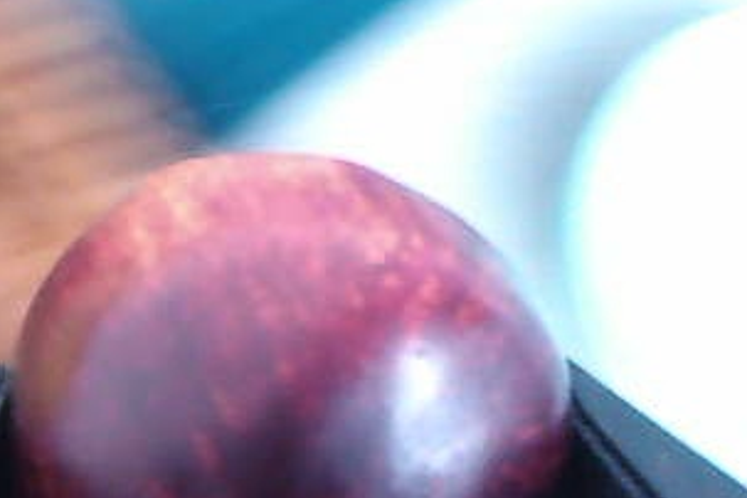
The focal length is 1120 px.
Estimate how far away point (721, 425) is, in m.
0.300
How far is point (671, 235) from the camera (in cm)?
31.2
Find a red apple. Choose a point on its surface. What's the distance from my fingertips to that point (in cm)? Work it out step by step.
Where the fingertips would meet: at (293, 393), depth: about 12.3 cm
Red apple: at (292, 420), depth: about 8.9 cm
Ahead = object depth - fingertip depth = 8.9 - 12.3 = -3.4 cm
Right of the fingertips: about 0.0 cm
Down from the fingertips: about -0.6 cm
Straight-line distance = sqrt(ahead^2 + right^2 + down^2) = sqrt((-3.4)^2 + 0.0^2 + (-0.6)^2) = 3.5 cm
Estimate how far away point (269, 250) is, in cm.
9.7
